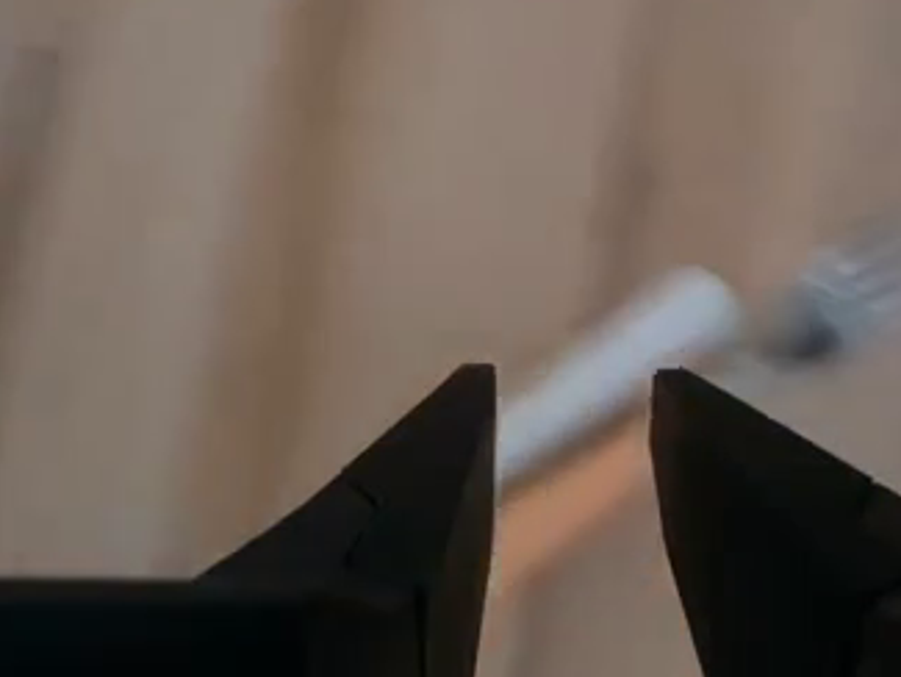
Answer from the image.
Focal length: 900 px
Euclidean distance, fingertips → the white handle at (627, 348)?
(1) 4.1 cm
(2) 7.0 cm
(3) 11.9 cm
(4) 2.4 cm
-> (3) 11.9 cm
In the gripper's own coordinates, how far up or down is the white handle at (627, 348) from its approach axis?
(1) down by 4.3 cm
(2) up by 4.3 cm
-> (1) down by 4.3 cm
